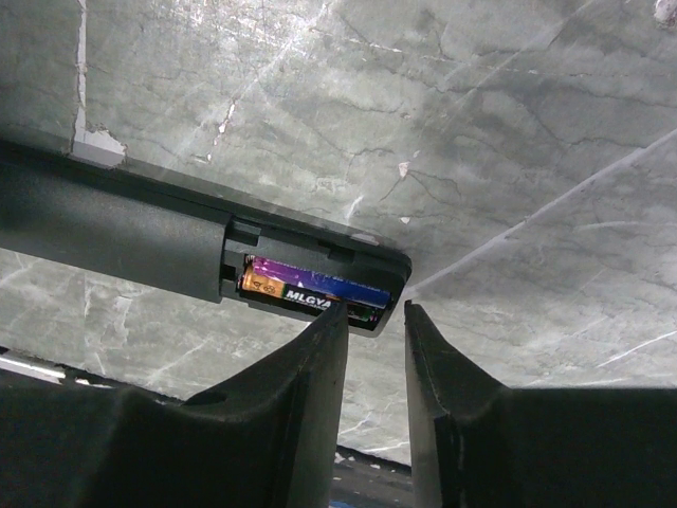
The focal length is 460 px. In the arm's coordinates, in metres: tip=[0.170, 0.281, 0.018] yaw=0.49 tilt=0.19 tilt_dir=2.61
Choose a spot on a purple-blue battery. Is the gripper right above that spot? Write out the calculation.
Purple-blue battery: at (348, 290)
Spot straight below the gripper: (374, 309)
Error right in the image ≈ -0.007 m
Error up in the image ≈ 0.007 m
Image right, in the arm's axes = (cos(yaw), sin(yaw)) = (cos(0.49), sin(0.49)) = (0.882, 0.471)
Image up, in the arm's axes = (-sin(yaw), cos(yaw)) = (-0.471, 0.882)
Move = error right × image right + error up × image up = -0.007 × (0.882, 0.471) + 0.007 × (-0.471, 0.882) = (-0.009, 0.003) m
New position = tip + move = (0.170, 0.281) + (-0.009, 0.003) = (0.161, 0.284) m
Distance to move = √((-0.009)² + 0.003²) = 0.009 m
Lined up (within 0.02 m)? 0.009 < 0.02, so yes
